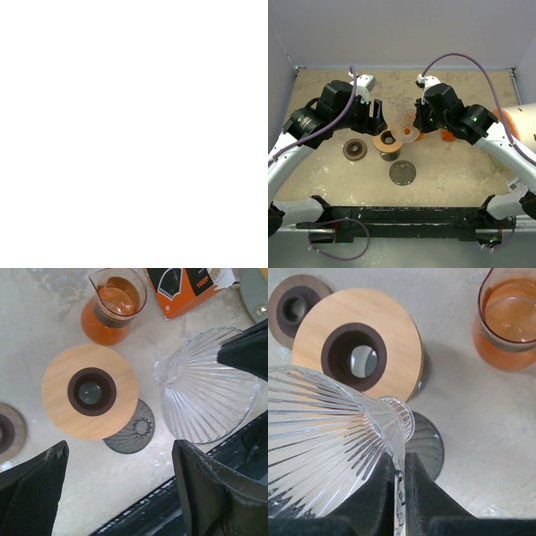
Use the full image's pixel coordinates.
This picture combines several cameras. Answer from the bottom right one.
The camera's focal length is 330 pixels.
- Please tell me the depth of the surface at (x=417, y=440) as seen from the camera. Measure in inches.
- Approximately 16 inches
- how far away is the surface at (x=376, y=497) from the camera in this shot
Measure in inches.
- Approximately 4 inches
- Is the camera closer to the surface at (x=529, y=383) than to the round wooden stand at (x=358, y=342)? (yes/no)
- No
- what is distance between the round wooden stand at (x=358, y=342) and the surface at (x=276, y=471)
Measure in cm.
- Approximately 16 centimeters
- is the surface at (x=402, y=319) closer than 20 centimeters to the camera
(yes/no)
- No
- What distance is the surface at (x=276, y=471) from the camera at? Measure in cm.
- Approximately 18 centimeters
